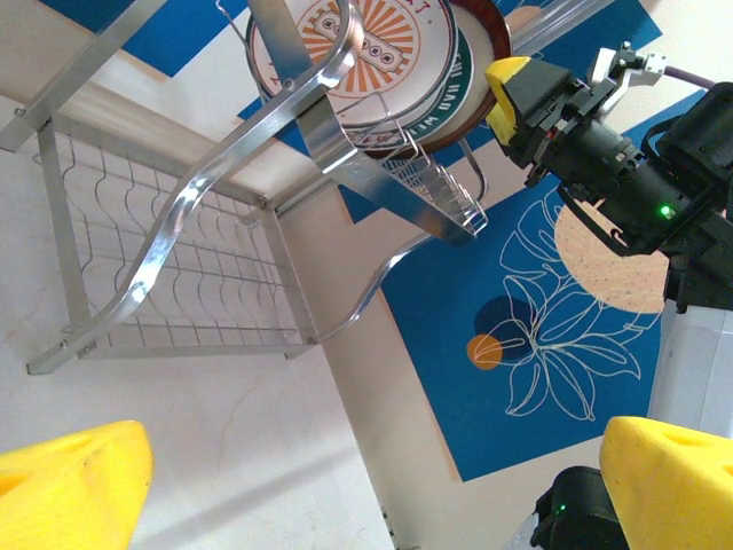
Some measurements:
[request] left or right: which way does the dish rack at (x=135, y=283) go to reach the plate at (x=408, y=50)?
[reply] right
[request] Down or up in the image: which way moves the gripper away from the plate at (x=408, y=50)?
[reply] down
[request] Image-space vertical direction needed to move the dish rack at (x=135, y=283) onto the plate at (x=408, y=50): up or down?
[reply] up
